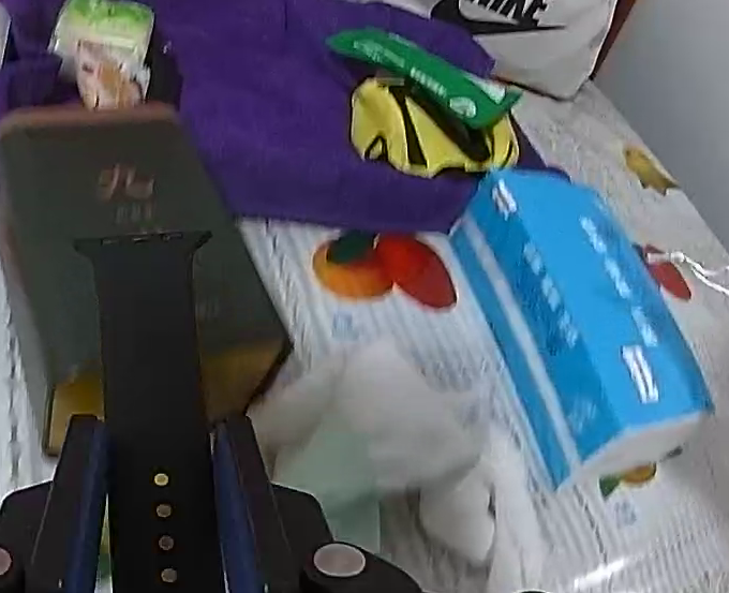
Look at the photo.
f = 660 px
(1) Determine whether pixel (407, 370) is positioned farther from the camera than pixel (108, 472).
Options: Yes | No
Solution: Yes
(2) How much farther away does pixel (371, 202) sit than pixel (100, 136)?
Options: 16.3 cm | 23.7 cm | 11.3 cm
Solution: 11.3 cm
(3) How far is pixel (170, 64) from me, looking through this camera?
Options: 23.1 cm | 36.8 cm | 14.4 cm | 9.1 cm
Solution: 36.8 cm
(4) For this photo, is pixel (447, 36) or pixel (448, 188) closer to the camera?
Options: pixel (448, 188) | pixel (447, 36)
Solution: pixel (448, 188)
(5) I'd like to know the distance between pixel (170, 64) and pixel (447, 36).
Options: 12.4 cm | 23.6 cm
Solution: 23.6 cm
